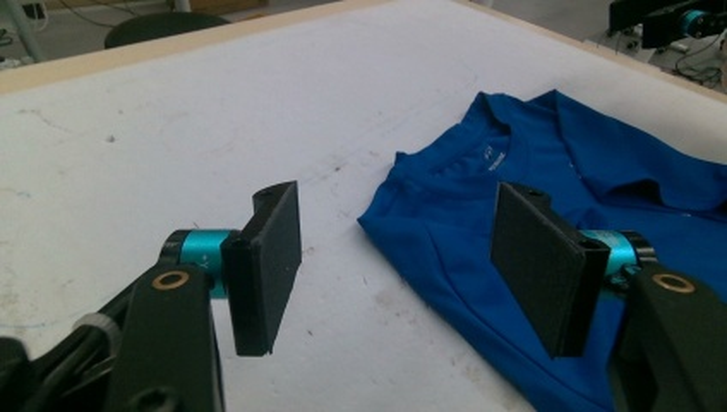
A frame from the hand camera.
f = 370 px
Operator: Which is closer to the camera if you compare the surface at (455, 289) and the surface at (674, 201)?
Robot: surface at (455, 289)
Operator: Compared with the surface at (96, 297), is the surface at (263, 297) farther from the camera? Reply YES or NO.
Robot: NO
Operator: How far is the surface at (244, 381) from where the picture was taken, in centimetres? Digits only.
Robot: 15.0
